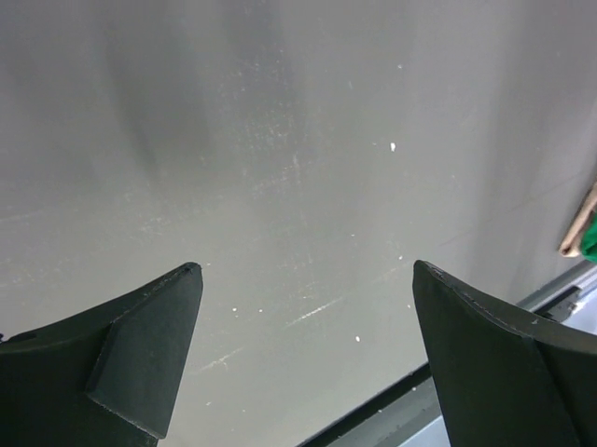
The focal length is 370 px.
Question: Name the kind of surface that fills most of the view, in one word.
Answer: Table

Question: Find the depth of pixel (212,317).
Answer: 24.5 centimetres.

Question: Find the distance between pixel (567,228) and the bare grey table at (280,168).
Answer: 42.2 centimetres.

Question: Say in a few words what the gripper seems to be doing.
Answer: Moving with open, empty jaws

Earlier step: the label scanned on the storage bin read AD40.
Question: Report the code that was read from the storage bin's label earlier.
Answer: AD40

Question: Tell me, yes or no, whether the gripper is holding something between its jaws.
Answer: No, there is nothing between the jaws.

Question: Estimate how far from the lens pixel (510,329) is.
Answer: 7.9 centimetres.

